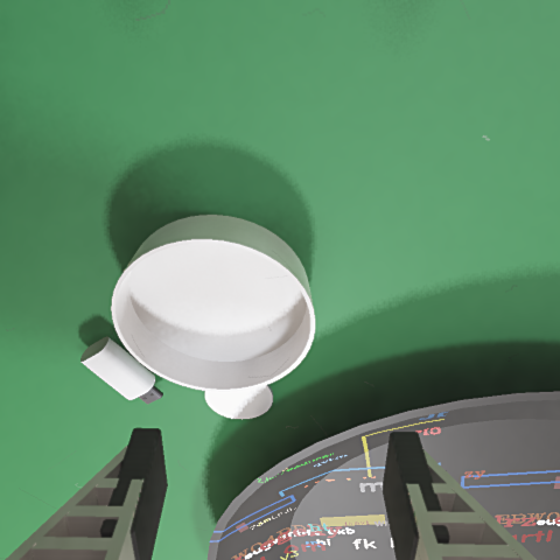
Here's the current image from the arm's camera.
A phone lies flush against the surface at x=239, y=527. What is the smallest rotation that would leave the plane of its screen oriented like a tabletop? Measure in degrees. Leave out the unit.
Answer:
31
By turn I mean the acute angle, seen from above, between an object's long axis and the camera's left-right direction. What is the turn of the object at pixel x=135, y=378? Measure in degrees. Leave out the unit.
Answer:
55
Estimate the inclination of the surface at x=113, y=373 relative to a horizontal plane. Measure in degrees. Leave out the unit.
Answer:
1
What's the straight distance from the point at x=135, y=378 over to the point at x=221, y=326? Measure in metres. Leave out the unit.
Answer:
0.04
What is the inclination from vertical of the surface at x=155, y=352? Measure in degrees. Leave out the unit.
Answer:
6
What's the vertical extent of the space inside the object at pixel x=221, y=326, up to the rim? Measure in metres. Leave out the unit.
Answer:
0.01
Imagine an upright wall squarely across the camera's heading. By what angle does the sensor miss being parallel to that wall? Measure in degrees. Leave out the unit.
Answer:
52
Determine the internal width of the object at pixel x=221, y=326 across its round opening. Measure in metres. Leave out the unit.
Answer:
0.06
